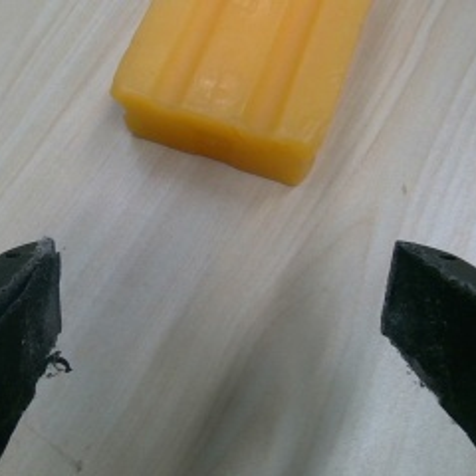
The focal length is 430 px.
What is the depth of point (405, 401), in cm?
13.3
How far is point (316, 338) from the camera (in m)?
0.141
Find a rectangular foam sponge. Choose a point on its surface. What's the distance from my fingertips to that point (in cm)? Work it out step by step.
Where the fingertips would meet: at (221, 266), depth ≈ 11.4 cm
Rectangular foam sponge: at (242, 76), depth ≈ 13.5 cm
Forward = object depth - fingertip depth = 13.5 - 11.4 = 2.1 cm
Right of the fingertips ≈ 0.9 cm
Down from the fingertips ≈ -5.8 cm
Distance = √(forward² + right² + down²) = √(2.1² + 0.9² + (-5.8)²) = 6.2 cm
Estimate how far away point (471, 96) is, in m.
0.158
